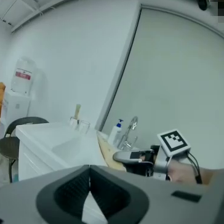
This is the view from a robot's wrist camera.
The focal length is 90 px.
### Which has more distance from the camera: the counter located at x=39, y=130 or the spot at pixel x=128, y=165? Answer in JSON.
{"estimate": "counter located at x=39, y=130"}

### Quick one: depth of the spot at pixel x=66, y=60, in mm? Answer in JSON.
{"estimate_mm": 887}

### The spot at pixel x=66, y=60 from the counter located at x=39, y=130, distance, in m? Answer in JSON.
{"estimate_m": 0.854}

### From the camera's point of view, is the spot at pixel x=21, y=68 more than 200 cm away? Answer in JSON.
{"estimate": false}

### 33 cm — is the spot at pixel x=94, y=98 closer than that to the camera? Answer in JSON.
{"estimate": false}

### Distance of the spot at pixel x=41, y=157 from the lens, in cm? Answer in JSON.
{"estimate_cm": 26.5}

